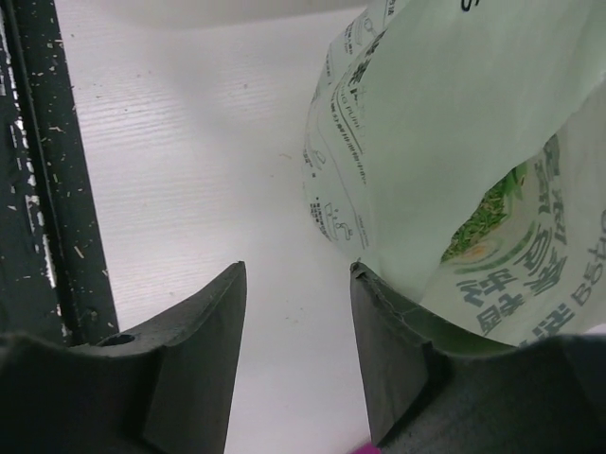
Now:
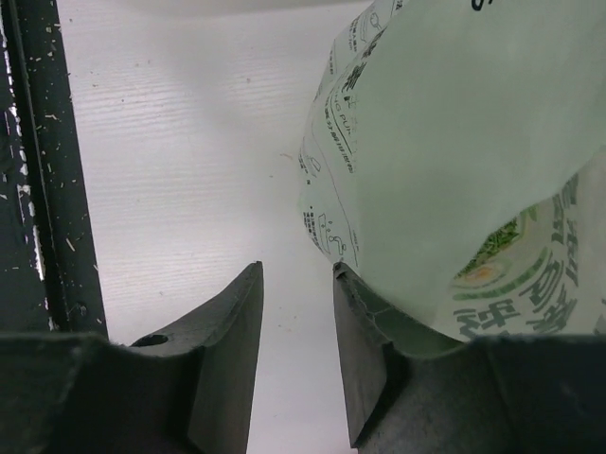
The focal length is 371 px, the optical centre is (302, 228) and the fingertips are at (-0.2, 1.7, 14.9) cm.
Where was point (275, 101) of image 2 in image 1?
[272, 105]
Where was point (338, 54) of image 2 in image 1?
[334, 57]
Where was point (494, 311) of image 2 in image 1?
[494, 279]
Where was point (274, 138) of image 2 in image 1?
[273, 139]
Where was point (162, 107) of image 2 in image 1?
[164, 115]
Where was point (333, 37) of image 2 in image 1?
[329, 42]
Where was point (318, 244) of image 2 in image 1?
[326, 232]
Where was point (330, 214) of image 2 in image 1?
[336, 202]
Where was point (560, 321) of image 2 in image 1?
[553, 277]
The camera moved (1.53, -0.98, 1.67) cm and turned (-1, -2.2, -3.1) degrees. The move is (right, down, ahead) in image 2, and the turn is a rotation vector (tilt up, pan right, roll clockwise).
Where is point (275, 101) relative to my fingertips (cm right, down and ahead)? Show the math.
Same point in image 1: (272, 105)
Lens distortion: small
Corrected for the turn = (272, 105) rotated by (1, 2.2, 3.1) degrees = (293, 97)
Shift in x = 293 − 275 = 18 px
Pixels from centre = 293 − 302 = -9 px
Depth = (focal length × move right − pixels from centre × move ahead) / shift = (371 × 1.53 − (-9) × 1.67) / 18 = (567.63 − (-15.03)) / 18 = 582.66 / 18 = 32.4 cm
Right of the camera = (x − centre x) × depth / focal length = (275 − 302) × 32.4 / 371 = -2.4 cm
Down from the camera = (y − centre y) × depth / focal length = (101 − 228) × 32.4 / 371 = -11.1 cm
From the fingertips = (right, down, depth) − fingertips = (-2.4, -11.1, 32.4) − (-0.2, 1.7, 14.9) = (-2.2, -12.8, 17.5) cm
Between the fingers? no
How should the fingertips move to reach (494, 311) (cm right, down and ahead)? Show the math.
Same point in image 1: (494, 279)
Lens distortion: small
Corrected for the turn = (494, 279) rotated by (1, 2.2, 3.1) degrees = (509, 284)
Shift in y = 284 − 311 = -27 px
Pixels from centre = 284 − 228 = 56 px
Depth = (focal length × move down − pixels from centre × move ahead) / shift = (371 × (-0.98) − 56 × 1.67) / (-27) = (-363.58 − 93.52) / (-27) = -457.1 / (-27) = 16.9 cm
Right of the camera = (x − centre x) × depth / focal length = (494 − 302) × 16.9 / 371 = 8.7 cm
Down from the camera = (y − centre y) × depth / focal length = (311 − 228) × 16.9 / 371 = 3.8 cm
From the fingertips = (right, down, depth) − fingertips = (8.7, 3.8, 16.9) − (-0.2, 1.7, 14.9) = (8.9, 2.1, 2.0) cm
Between the fingers? no
